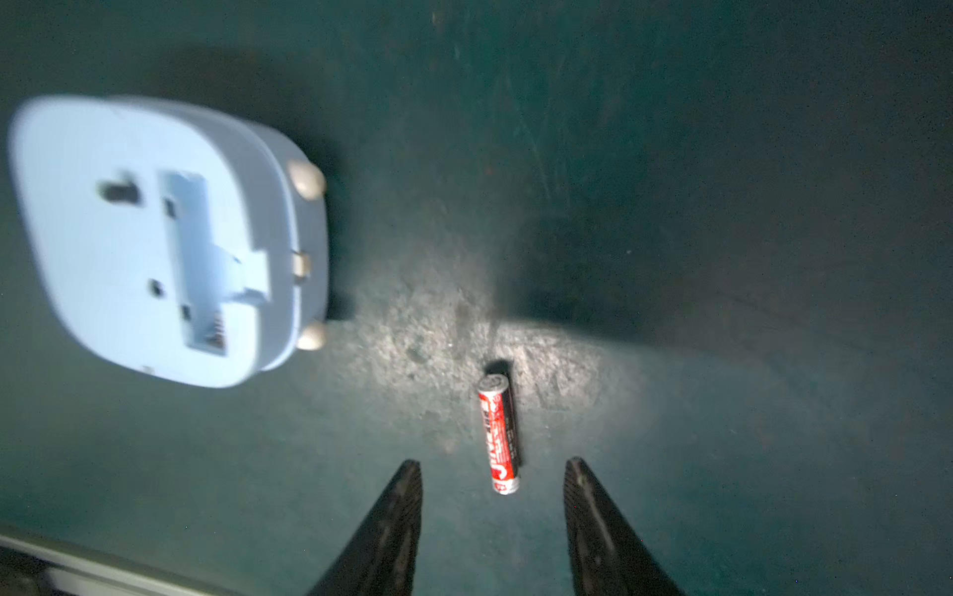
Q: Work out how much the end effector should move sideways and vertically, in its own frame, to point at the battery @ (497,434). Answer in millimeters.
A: Right by 5 mm; down by 25 mm.
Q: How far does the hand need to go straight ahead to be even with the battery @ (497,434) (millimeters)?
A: 39 mm.
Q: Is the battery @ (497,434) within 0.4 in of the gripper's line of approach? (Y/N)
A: N.
